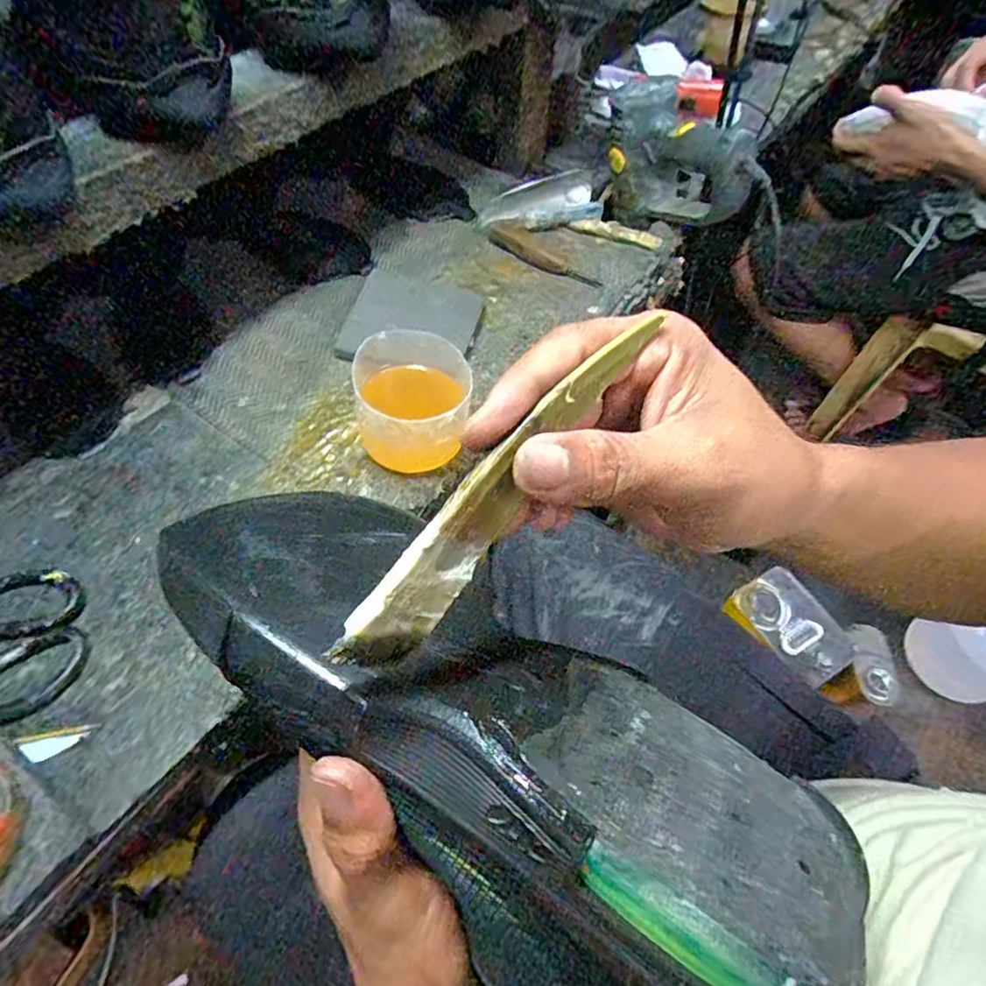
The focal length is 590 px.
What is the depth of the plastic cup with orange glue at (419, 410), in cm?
48.3
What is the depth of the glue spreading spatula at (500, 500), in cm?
17.7
